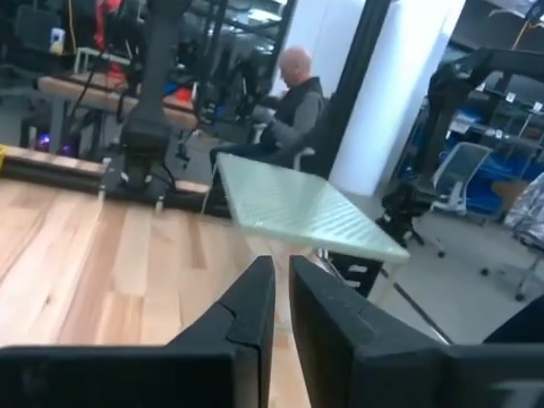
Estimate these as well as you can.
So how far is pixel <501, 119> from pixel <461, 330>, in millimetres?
about 3325 mm
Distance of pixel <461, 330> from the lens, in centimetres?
about 232.2 cm
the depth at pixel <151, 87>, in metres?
about 0.644 m
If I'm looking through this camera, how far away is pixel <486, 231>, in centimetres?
about 476.4 cm
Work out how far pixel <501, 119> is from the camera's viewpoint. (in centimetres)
about 460.3 cm
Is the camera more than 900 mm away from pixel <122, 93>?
yes
